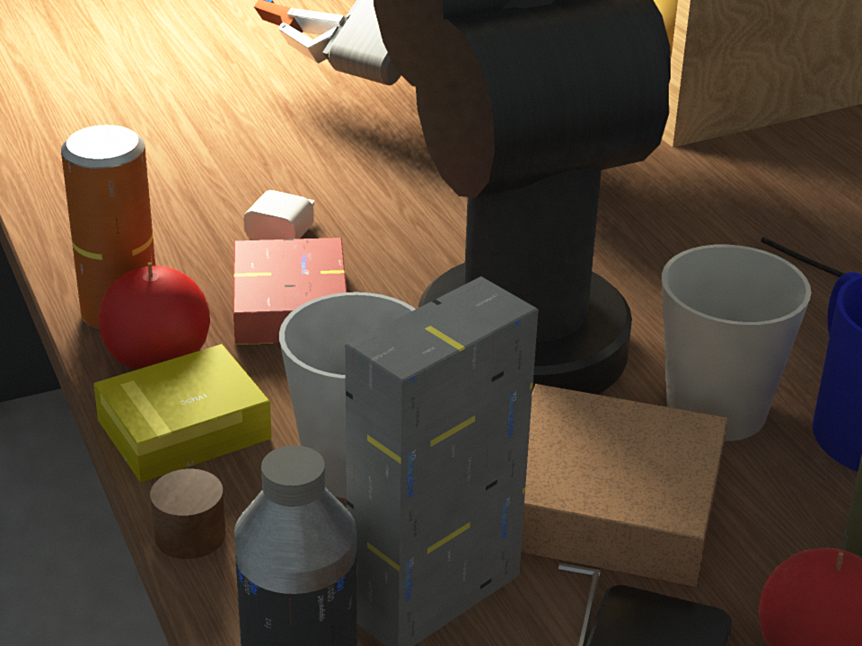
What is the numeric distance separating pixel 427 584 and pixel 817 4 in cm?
69.9

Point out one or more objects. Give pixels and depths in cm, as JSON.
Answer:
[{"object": "charger", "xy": [278, 217], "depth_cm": 116.5}, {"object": "cup", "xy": [724, 350], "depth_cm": 95.0}]

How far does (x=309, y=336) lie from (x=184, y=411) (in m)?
0.09

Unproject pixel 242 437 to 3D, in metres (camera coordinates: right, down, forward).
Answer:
(-0.115, 0.070, 0.978)

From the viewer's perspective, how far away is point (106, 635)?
5.568ft

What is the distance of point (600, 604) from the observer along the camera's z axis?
87.9cm

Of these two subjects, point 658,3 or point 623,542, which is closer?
point 623,542

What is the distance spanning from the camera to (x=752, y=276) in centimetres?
101.0

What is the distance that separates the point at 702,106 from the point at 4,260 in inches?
37.82

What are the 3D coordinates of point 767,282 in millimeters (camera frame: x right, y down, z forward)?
(211, -26, 1006)

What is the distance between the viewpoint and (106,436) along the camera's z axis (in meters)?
0.99

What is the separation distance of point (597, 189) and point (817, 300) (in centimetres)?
23.3

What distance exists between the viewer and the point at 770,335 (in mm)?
944

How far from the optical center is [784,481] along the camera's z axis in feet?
3.18

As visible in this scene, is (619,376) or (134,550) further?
(619,376)

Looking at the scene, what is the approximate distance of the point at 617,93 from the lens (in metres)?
0.93

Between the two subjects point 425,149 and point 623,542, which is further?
point 425,149

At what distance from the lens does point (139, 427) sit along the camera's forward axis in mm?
950
